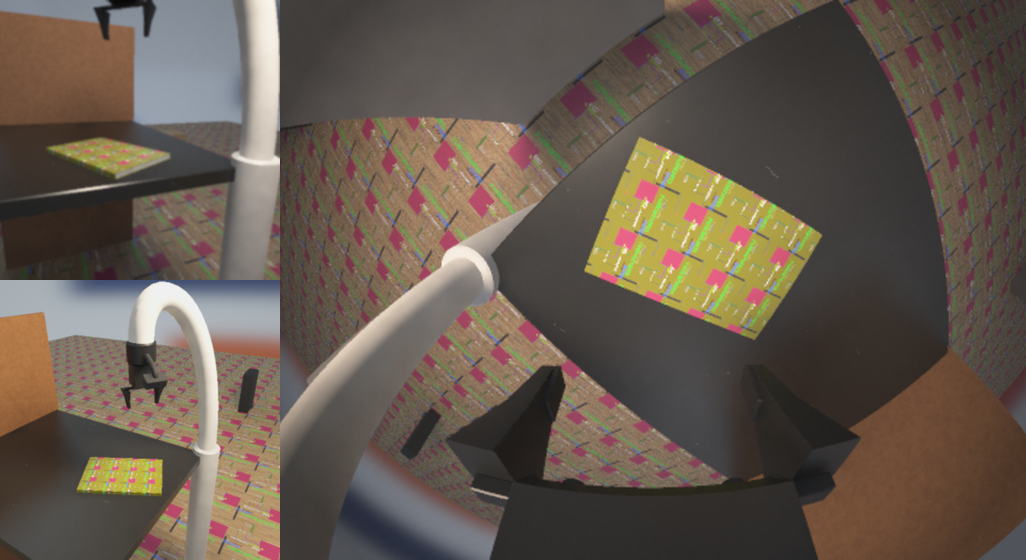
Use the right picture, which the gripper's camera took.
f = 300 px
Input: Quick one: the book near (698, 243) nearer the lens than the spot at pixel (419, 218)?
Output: yes
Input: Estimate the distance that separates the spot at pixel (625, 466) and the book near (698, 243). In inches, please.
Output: About 73 inches.
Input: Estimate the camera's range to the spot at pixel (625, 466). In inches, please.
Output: Depth: 65 inches.
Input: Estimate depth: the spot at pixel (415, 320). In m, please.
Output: Roughly 0.21 meters.
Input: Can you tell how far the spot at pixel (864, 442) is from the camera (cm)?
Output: Close to 45 centimeters.
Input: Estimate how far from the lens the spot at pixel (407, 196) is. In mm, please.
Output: That's 956 millimeters.
